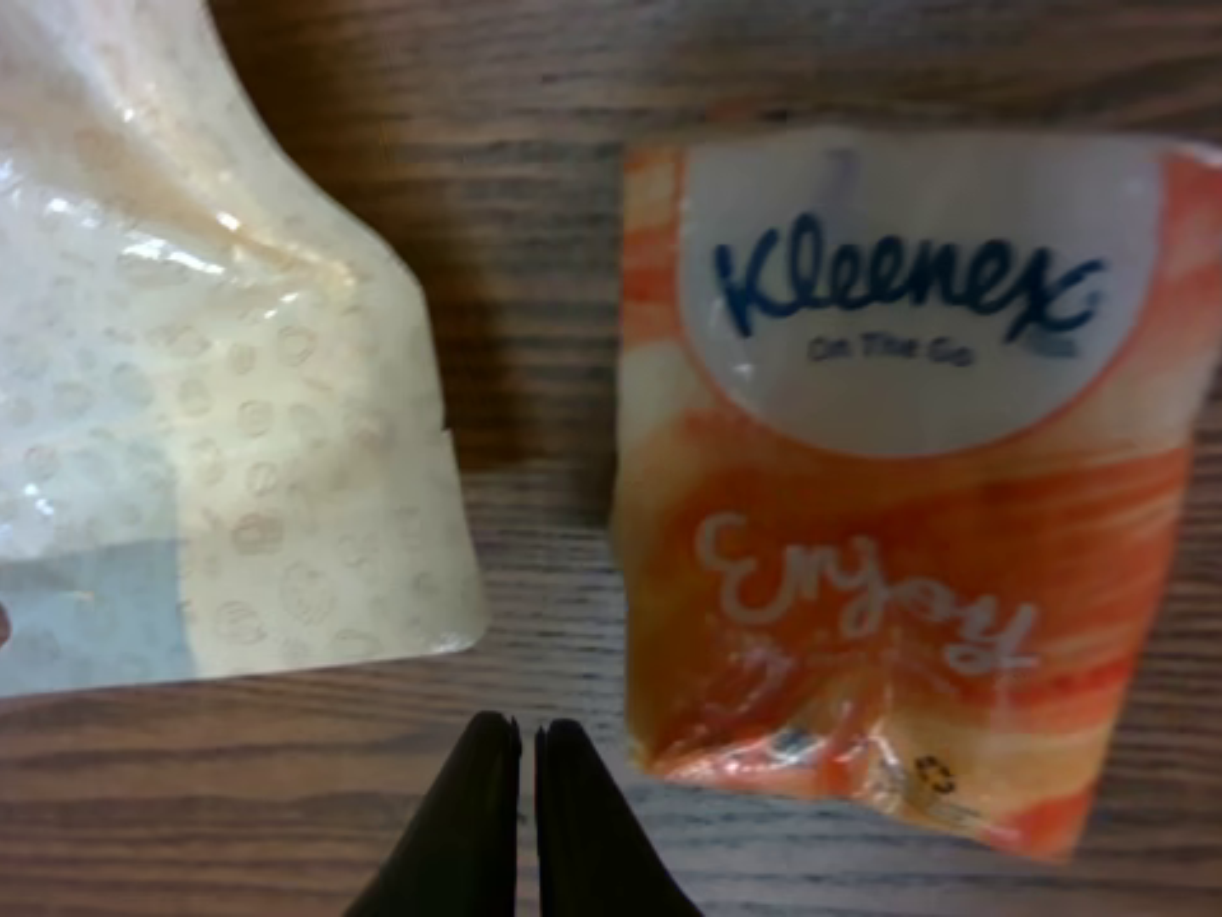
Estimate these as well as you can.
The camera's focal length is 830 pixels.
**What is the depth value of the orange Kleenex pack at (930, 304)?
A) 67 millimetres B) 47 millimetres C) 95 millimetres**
A

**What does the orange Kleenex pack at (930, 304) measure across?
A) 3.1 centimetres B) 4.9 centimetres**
B

